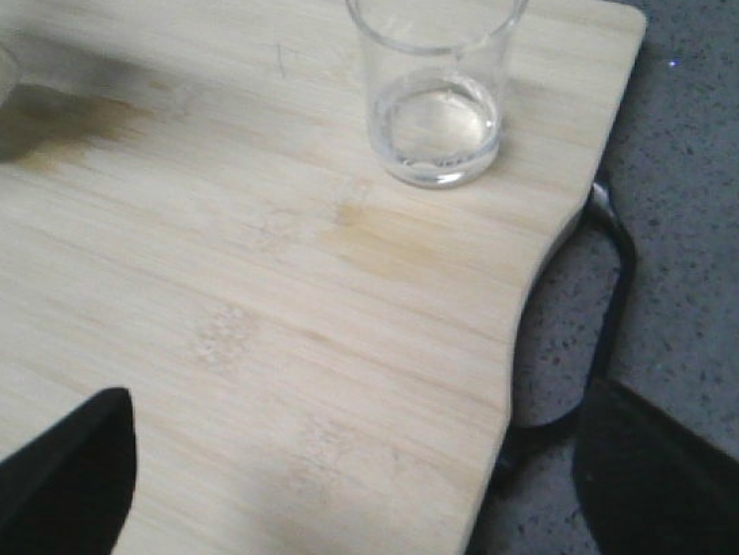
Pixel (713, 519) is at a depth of 8.0 cm.
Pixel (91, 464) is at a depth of 9.7 cm.
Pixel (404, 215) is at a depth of 21.3 cm.
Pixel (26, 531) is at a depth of 8.0 cm.
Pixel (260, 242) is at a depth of 21.1 cm.
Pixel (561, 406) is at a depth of 19.5 cm.
